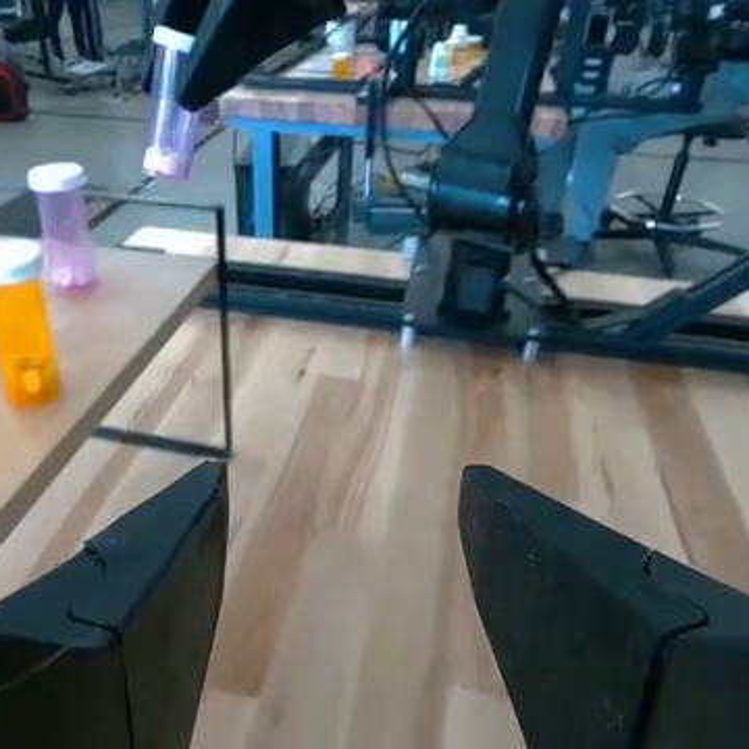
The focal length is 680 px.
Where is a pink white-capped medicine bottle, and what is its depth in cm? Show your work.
Location: (57, 179)
Endpoints: (55, 162), (68, 291)
Size in the image = sqrt((68 - 55)**2 + (291 - 162)**2) = 130 px
True size ~ 6.6 cm
Depth = focal length * true size / size in the image = 680 * 6.6 / 130 = 34.5 cm
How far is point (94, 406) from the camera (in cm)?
27.6
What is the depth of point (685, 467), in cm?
46.7
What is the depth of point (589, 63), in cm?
153.5
